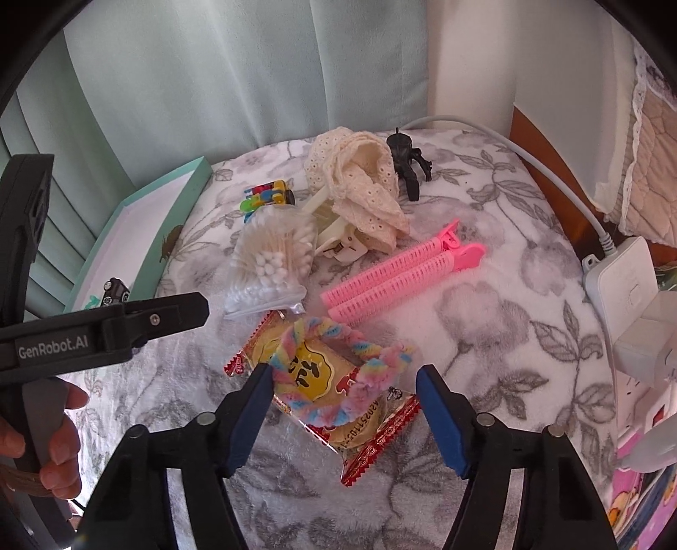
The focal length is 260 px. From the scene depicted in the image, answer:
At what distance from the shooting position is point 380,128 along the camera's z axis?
289 mm

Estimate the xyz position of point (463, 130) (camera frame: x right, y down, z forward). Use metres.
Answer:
(0.160, -0.224, 0.267)

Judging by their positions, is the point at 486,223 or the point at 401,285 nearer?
the point at 401,285

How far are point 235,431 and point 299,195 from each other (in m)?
0.227

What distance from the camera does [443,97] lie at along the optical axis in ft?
0.812

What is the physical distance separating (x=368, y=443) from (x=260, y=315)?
115 mm

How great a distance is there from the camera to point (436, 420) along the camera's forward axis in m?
0.085

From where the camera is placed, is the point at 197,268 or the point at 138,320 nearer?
the point at 138,320

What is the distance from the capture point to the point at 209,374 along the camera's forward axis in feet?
0.534

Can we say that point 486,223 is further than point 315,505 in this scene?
Yes

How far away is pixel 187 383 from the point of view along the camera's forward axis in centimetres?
16.2

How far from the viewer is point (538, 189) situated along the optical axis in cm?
19.4

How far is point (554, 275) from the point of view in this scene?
14.7 centimetres

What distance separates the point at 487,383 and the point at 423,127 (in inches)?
12.29

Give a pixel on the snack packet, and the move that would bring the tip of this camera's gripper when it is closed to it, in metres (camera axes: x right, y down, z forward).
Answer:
[325,380], offset (-0.010, 0.003, -0.009)

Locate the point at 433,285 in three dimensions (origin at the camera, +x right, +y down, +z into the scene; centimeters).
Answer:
(5.9, -0.8, 16.4)

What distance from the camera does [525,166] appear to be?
21.8cm

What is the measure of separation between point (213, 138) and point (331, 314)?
1.136 feet
